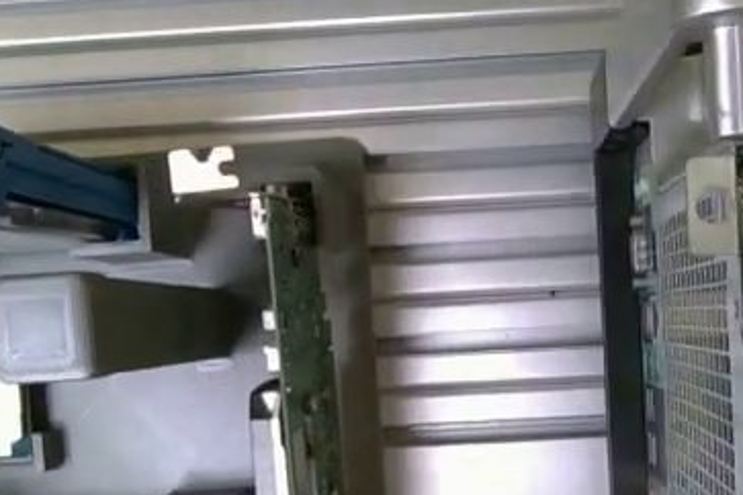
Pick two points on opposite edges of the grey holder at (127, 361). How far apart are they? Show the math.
Actual span ≈ 2.7 cm
Edge pixels: (119, 279), (125, 371)
Span in pixels = √((125 - 119)² + (371 - 279)²) = 92 px
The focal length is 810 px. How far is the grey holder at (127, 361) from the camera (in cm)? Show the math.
Depth = focal length · actual span / span in pixels = 810 · 2.7 / 92 = 23.8 cm
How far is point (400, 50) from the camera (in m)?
0.348
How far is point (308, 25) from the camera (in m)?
0.349
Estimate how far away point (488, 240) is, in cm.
35.1
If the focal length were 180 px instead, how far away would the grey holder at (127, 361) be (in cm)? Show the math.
Depth = focal length · actual span / span in pixels = 180 · 2.7 / 92 = 5.3 cm
